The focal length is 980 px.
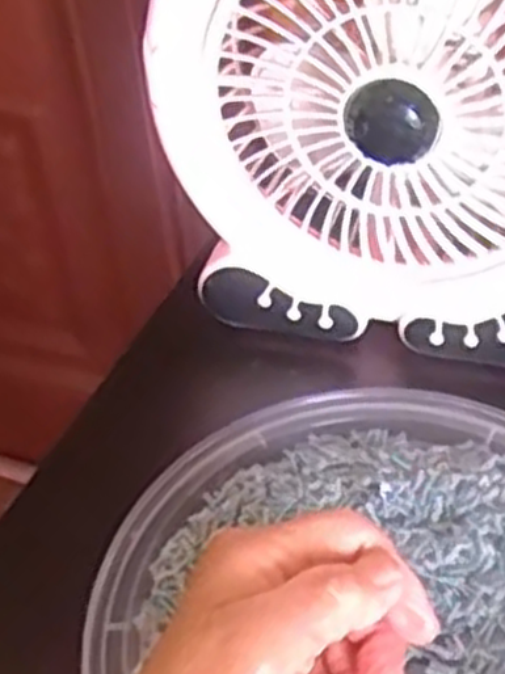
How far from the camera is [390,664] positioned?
328 millimetres

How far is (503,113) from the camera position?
1.394 feet

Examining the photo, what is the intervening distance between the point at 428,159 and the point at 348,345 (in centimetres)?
11.9

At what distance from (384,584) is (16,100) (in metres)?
0.785

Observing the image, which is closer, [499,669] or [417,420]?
[499,669]

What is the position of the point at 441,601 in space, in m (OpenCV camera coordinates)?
(0.078, 0.108, 0.408)

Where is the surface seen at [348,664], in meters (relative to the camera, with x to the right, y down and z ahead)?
(0.033, 0.110, 0.339)

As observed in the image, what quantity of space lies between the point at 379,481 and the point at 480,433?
0.188 ft

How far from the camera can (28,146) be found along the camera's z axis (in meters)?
1.009

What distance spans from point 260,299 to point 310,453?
9.0cm

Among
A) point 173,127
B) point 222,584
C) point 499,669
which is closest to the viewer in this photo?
point 222,584

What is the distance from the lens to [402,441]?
0.465 metres

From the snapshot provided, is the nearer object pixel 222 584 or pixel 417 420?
pixel 222 584

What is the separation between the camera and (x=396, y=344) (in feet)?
1.706

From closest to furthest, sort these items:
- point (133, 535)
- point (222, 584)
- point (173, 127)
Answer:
point (222, 584) → point (133, 535) → point (173, 127)

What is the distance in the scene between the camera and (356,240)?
492mm

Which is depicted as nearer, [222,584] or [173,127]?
[222,584]

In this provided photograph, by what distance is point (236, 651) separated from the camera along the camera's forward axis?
0.285m

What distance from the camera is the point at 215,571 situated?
30.6 cm

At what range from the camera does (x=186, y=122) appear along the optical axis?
1.568 feet

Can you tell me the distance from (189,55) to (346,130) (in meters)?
0.083

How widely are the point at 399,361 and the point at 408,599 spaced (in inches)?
8.28

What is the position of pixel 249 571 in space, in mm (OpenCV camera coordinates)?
(-1, 72, 306)
